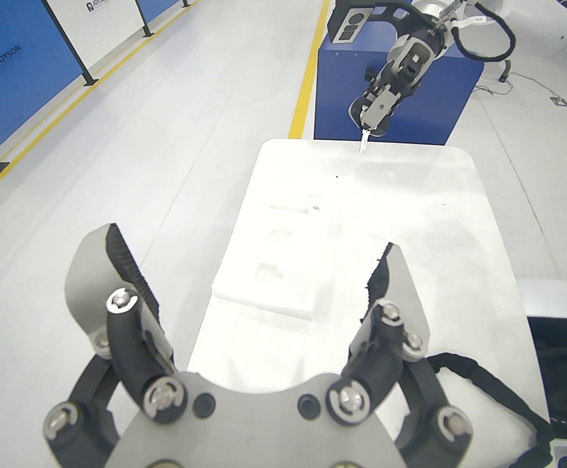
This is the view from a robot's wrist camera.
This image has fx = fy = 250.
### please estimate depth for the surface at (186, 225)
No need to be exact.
It's roughly 135 centimeters from the lens.

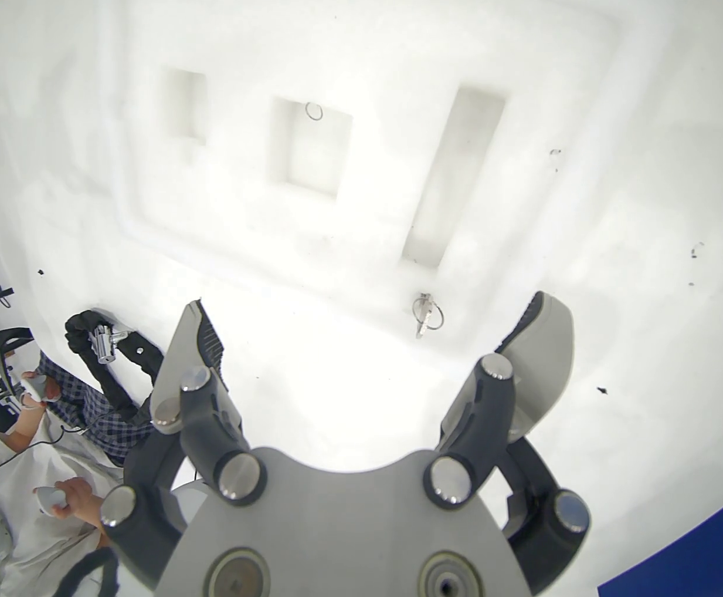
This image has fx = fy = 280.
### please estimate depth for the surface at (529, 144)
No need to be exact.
It's roughly 13 centimeters from the lens.

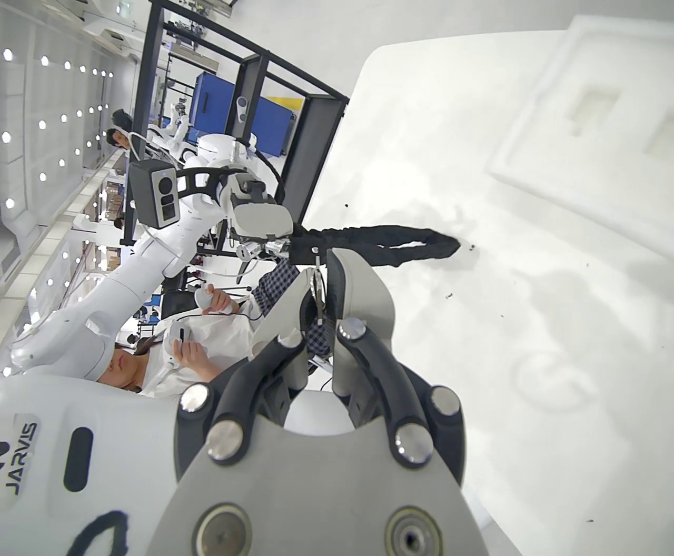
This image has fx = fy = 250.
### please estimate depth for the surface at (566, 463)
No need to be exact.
It's roughly 26 centimeters from the lens.

